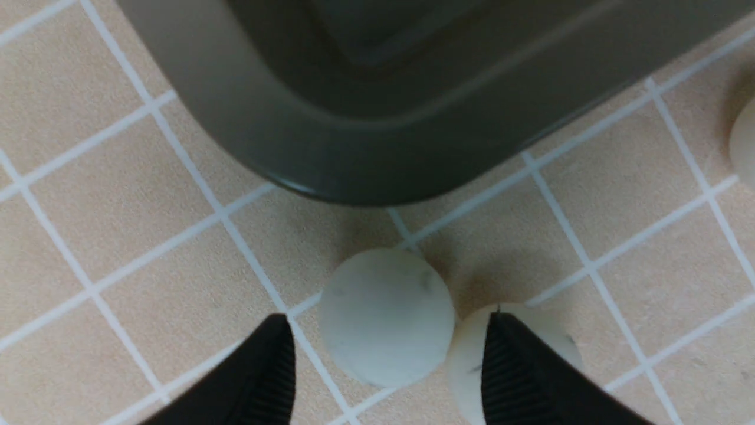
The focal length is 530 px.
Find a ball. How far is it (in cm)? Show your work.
Pixel: (386, 307)
Endpoints: (366, 383), (406, 252)
Apparent size = √((406 - 366)² + (383 - 252)²) = 137 px
Real size ≈ 3.8 cm
Depth = focal length · real size / apparent size = 530 · 3.8 / 137 = 14.7 cm
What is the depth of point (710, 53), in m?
0.180
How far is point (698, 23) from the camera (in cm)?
8.6
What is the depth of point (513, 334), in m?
0.102
